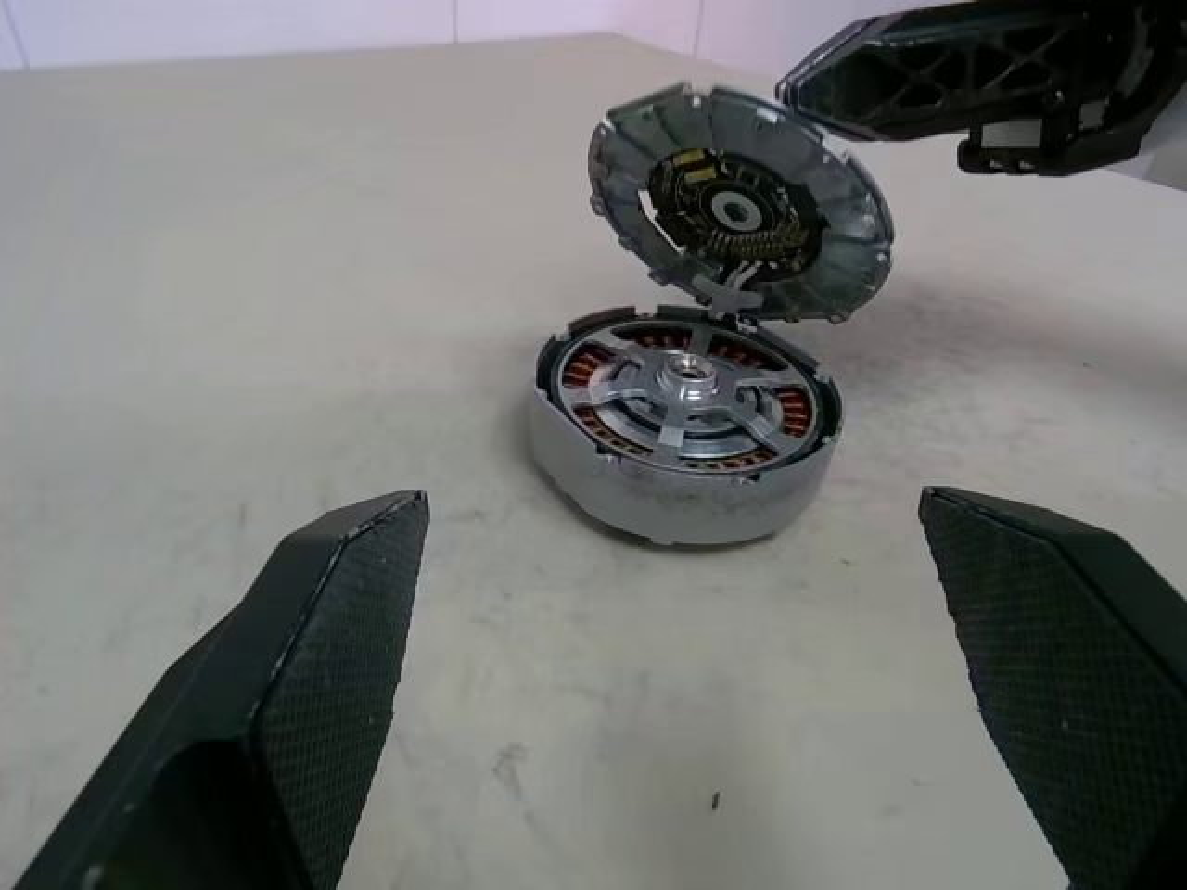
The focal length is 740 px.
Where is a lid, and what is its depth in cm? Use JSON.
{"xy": [752, 214], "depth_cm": 20.3}
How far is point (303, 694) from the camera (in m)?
0.064
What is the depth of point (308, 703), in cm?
6.5
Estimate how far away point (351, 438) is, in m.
0.240
